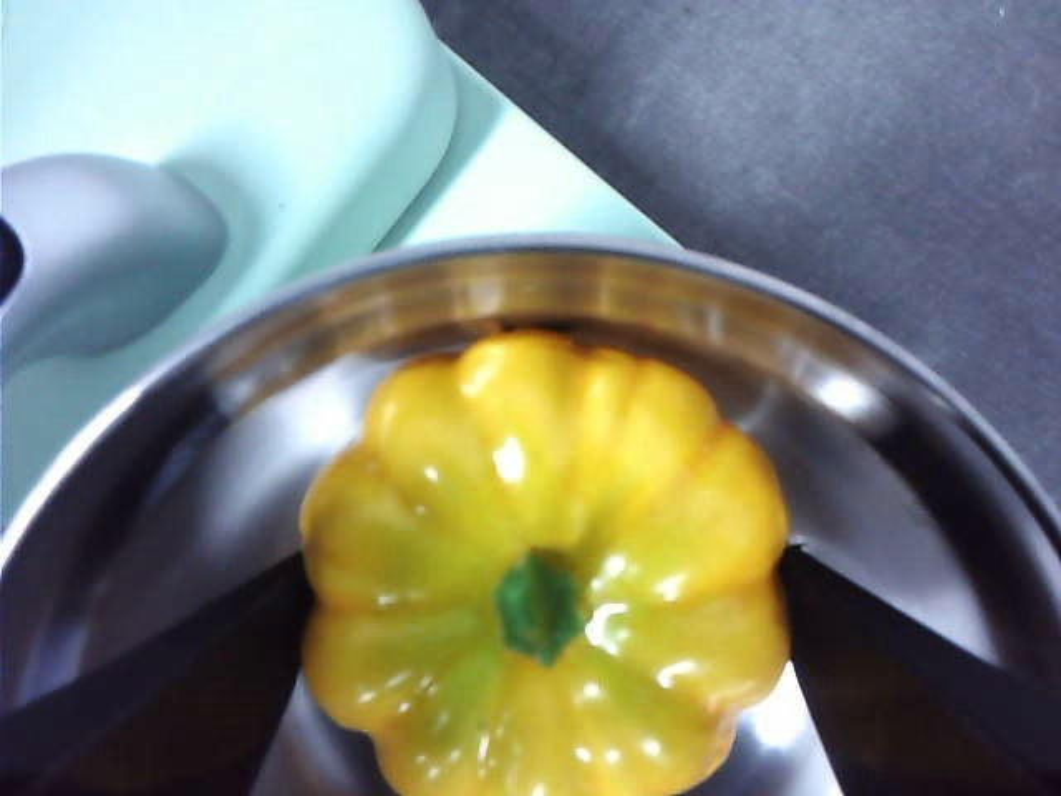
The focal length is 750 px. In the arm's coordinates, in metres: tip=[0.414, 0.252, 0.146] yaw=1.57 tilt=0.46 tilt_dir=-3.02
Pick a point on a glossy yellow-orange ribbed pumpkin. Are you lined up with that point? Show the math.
Glossy yellow-orange ribbed pumpkin: at (547, 639)
Going straight down, the gripper lands at: (549, 575)
Gap right in the picture ≈ 0.002 m
Gap up in the picture ≈ -0.003 m
Picture right, in the arm's axes = (cos(yaw), sin(yaw)) = (cos(1.57), sin(1.57)) = (0.001, 1.000)
Picture up, in the arm's axes = (-sin(yaw), cos(yaw)) = (-1.000, 0.001)
Move = gap right × picture right + gap up × picture up = 0.002 × (0.001, 1.000) + (-0.003) × (-1.000, 0.001) = (0.003, 0.002) m
Goal = tip + move = (0.414, 0.252) + (0.003, 0.002) = (0.417, 0.254) m
Distance to move = √(0.003² + 0.002²) = 0.004 m
Lined up (within 0.02 m)? 0.004 < 0.02, so yes
